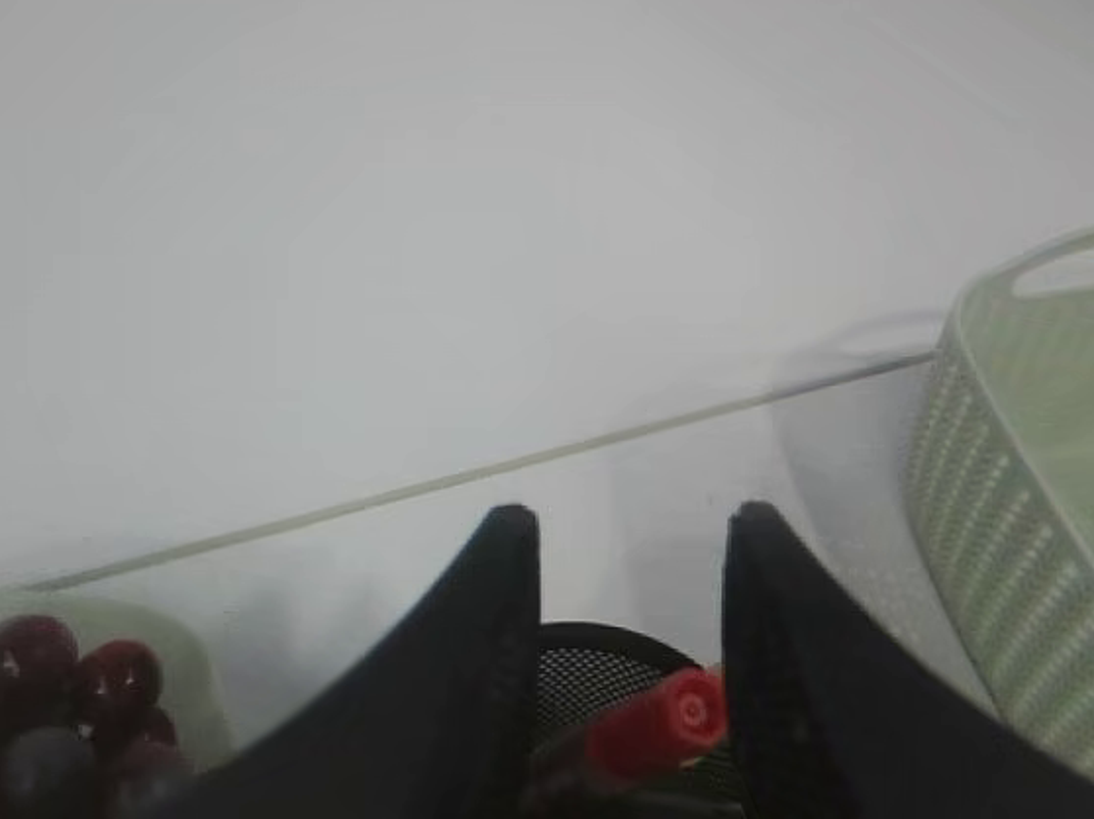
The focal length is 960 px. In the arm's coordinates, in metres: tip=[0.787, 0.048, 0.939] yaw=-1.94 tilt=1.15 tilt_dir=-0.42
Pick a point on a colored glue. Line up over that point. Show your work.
Colored glue: pixel (655, 727)
Going straight down, the gripper lands at: (580, 786)
Gap right in the picture ~ 0.010 m
Gap up in the picture ~ 0.003 m
Picture right, in the arm's axes = (cos(yaw), sin(yaw)) = (cos(-1.94), sin(-1.94)) = (-0.361, -0.933)
Picture up, in the arm's axes = (-sin(yaw), cos(yaw)) = (0.933, -0.361)
Move = gap right * picture right + gap up * picture up = 0.010 * (-0.361, -0.933) + 0.003 * (0.933, -0.361) = (-0.001, -0.010) m
Goal = tip + move = (0.787, 0.048) + (-0.001, -0.010) = (0.786, 0.038) m
Length of the move = sqrt((-0.001)**2 + (-0.010)**2) = 0.010 m
Lined up already (within 0.02 m)? 0.010 < 0.02, so yes
